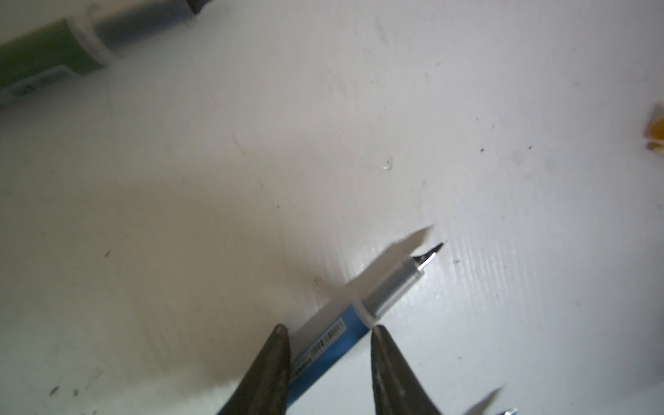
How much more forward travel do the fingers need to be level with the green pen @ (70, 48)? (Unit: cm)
1.6 cm.
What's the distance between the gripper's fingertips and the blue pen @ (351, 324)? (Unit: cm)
1.1 cm.
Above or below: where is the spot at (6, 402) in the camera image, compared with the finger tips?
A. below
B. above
A. below
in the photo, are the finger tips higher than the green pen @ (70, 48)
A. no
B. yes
A. no
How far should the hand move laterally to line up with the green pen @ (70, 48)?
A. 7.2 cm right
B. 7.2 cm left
B. 7.2 cm left
